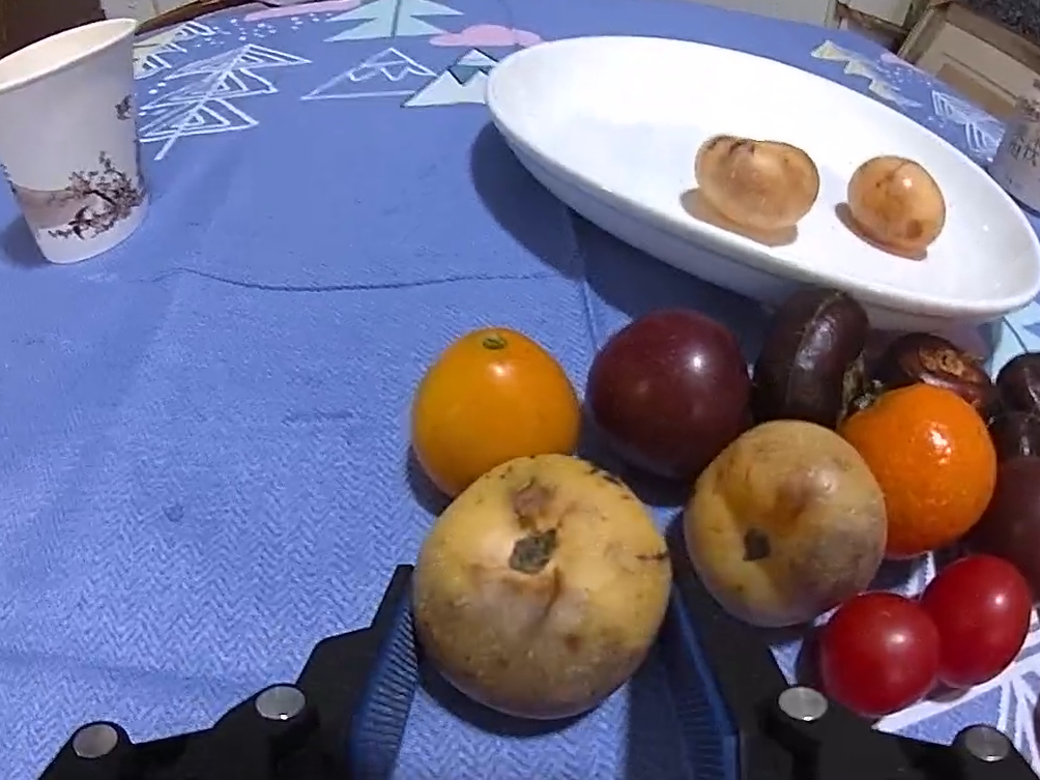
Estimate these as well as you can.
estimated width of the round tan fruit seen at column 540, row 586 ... 4.2 centimeters
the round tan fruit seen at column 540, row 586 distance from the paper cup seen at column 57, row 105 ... 21.9 centimeters
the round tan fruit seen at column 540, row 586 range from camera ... 9.6 centimeters
